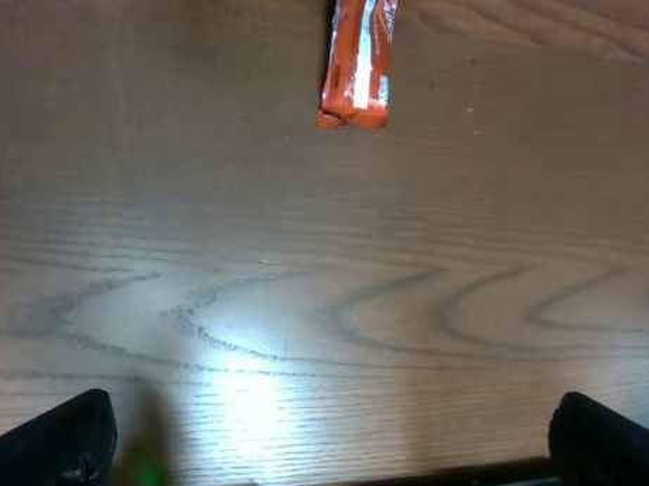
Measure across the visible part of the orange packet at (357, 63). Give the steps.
Real size ~ 4.0 cm
Opposite edges: (330, 61), (389, 66)
Apparent size = sqrt((389 - 330)**2 + (66 - 61)**2) = 59 px
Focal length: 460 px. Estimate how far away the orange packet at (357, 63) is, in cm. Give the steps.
Distance from the camera = focal length * real size / apparent size = 460 * 4.0 / 59 = 31.2 cm
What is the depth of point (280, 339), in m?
0.37
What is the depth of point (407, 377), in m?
0.40
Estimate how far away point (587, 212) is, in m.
0.41
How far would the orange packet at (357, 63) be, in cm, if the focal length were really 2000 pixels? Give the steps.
Distance from the camera = focal length * real size / apparent size = 2000 * 4.0 / 59 = 135.6 cm
